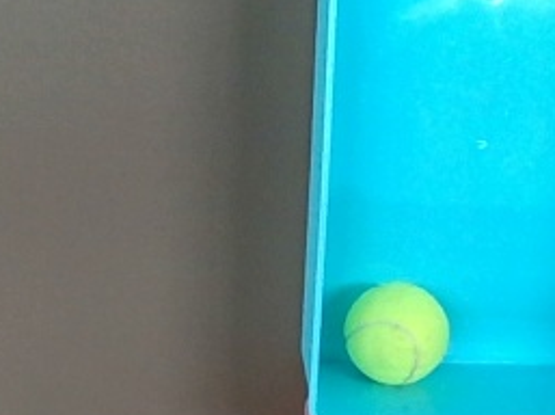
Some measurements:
A case fits the blue bin at (549, 37) snugly. Would there be room to spare if the tennis ball were put in it instead?
=> yes
If a short strip of tape had to go all the way around its width, which is it less likely to reach around, the blue bin at (549, 37) or the tennis ball?
=> the blue bin
If you were aiming the camera, would you swing it right or left to put the tennis ball dead centre?
=> right
